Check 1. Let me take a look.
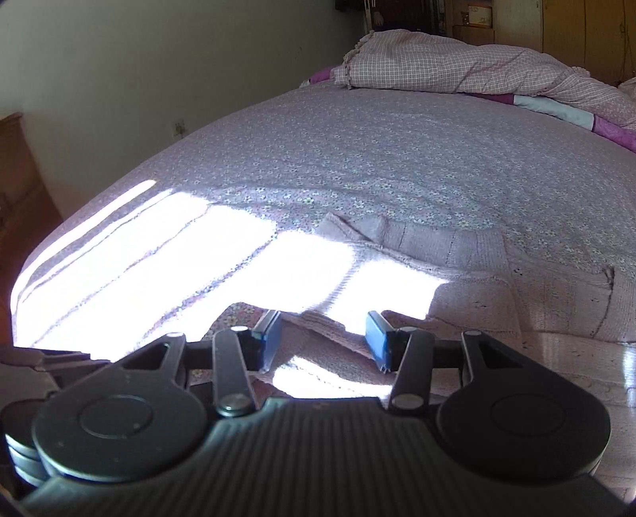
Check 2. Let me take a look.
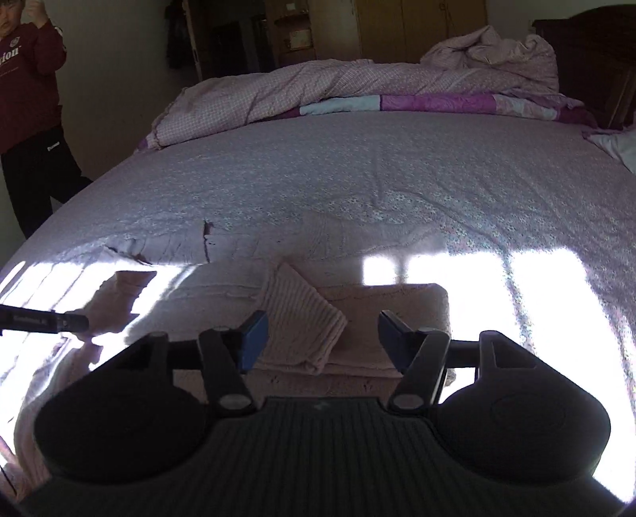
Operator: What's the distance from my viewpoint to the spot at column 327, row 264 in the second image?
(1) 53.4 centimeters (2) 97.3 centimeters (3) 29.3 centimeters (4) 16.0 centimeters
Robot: (3)
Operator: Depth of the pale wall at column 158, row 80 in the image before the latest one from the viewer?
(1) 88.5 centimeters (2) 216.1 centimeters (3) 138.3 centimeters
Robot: (3)
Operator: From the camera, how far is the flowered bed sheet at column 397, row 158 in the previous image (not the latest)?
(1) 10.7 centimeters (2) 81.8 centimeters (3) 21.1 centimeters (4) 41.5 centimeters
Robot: (4)
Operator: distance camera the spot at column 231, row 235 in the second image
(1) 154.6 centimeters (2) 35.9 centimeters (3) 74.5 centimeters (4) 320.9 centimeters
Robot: (2)
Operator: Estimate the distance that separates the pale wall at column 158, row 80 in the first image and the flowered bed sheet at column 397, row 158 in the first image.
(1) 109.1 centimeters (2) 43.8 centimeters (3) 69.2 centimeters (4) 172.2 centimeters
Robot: (4)
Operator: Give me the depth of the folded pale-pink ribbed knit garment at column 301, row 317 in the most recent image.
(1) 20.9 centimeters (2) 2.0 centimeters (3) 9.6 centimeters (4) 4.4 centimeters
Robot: (1)
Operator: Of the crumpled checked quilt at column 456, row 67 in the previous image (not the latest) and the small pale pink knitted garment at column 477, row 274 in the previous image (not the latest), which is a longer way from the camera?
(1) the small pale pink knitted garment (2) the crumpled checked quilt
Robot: (2)
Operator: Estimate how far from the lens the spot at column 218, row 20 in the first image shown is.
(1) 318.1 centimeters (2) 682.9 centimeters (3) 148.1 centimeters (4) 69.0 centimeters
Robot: (3)
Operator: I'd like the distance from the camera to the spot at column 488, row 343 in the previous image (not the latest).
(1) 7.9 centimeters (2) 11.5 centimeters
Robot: (1)
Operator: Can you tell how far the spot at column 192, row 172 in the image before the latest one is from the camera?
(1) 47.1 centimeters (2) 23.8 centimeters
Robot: (1)
